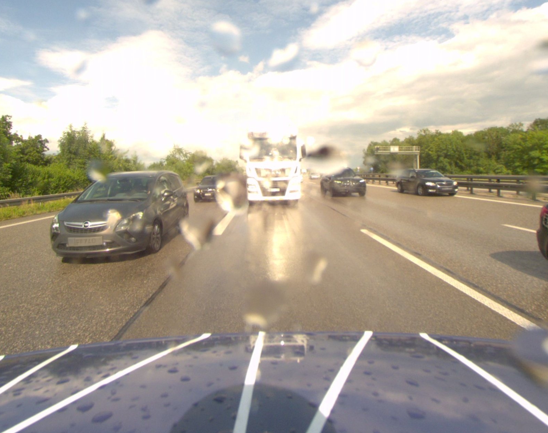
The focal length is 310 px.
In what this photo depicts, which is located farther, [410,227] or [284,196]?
[284,196]

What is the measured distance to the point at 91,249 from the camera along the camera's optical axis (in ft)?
17.2

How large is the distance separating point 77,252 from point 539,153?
6207cm

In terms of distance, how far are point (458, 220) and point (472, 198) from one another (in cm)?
758

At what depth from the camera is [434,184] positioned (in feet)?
54.1

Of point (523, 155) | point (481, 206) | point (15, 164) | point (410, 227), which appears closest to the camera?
point (410, 227)

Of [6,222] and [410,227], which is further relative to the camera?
[6,222]

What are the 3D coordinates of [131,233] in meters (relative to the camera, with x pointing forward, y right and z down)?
(5.47, -2.49, 0.27)

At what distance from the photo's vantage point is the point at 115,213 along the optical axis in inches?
225

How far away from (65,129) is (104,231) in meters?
22.9

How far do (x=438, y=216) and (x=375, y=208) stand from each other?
272 centimetres

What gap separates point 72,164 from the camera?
2290 cm

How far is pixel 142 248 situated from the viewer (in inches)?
222

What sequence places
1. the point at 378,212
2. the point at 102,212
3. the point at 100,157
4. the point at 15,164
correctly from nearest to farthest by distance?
the point at 102,212, the point at 378,212, the point at 15,164, the point at 100,157

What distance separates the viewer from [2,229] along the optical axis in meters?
10.5

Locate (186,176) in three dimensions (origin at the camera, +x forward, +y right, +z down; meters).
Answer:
(55.47, -15.72, -7.25)

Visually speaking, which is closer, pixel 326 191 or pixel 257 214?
pixel 257 214

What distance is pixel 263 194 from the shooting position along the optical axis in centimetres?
1394

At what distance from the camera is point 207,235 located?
28.2 ft

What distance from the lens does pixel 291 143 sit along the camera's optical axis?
14.0m

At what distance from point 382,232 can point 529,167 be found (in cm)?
5776

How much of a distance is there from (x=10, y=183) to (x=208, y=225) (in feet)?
46.9

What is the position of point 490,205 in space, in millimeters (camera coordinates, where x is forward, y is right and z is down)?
(13121, 8757, -508)
